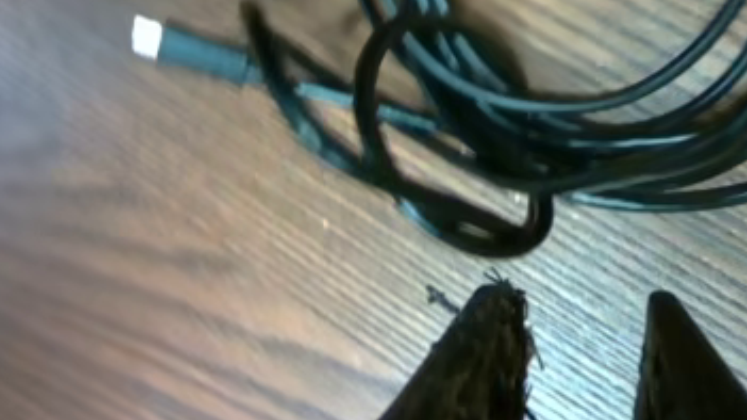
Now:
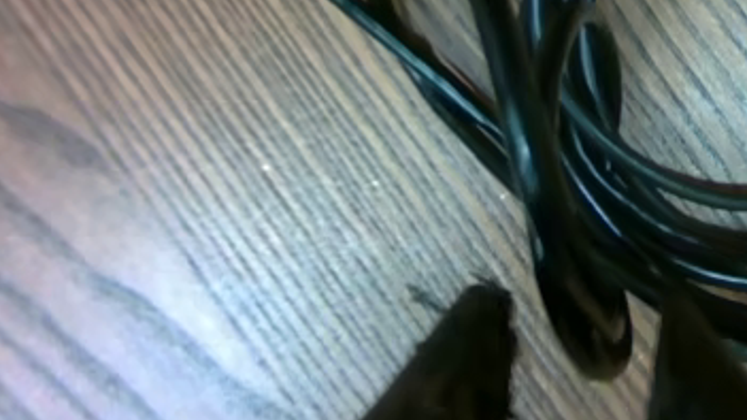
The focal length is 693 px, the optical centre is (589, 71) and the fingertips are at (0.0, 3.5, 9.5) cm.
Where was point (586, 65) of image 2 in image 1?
[478, 52]
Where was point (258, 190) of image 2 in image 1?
[329, 241]
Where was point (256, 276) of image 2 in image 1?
[354, 300]
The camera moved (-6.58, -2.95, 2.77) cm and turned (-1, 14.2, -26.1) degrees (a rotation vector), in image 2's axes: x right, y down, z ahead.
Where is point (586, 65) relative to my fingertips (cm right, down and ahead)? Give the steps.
In image 1: (478, 52)
Lens distortion: small
Without the rotation = (478, 52) rotated by (1, -14.2, 26.1) degrees = (321, -52)
Parallax in x = 321 - 586 = -265 px
Pixels from centre = 321 - 589 = -268 px
Depth = (focal length × move right - pixels from centre × move ahead) / parallax = (693 × (-6.58) - (-268) × 2.77) / (-265) = (-4559.94 - (-742.36)) / (-265) = -3817.58 / (-265) = 14.4 cm
Right of the camera = (x - centre x) × depth / focal length = (586 - 589) × 14.4 / 693 = -0.1 cm
Down from the camera = (y - centre y) × depth / focal length = (65 - 71) × 14.4 / 693 = -0.1 cm
From the fingertips = (right, down, depth) - fingertips = (-0.1, -0.1, 14.4) - (0.0, 3.5, 9.5) = (-0.1, -3.6, 4.9) cm
Between the fingers? no
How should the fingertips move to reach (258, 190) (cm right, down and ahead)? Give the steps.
In image 1: (329, 241)
Lens distortion: small
Without the rotation = (329, 241) rotated by (1, -14.2, 26.1) degrees = (58, 60)
Parallax in x = 58 - 258 = -200 px
Pixels from centre = 58 - 589 = -531 px
Depth = (focal length × move right - pixels from centre × move ahead) / parallax = (693 × (-6.58) - (-531) × 2.77) / (-200) = (-4559.94 - (-1470.87)) / (-200) = -3089.07 / (-200) = 15.4 cm
Right of the camera = (x - centre x) × depth / focal length = (258 - 589) × 15.4 / 693 = -7.4 cm
Down from the camera = (y - centre y) × depth / focal length = (190 - 71) × 15.4 / 693 = 2.6 cm
From the fingertips = (right, down, depth) - fingertips = (-7.4, 2.6, 15.4) - (0.0, 3.5, 9.5) = (-7.4, -0.9, 5.9) cm
Between the fingers? no
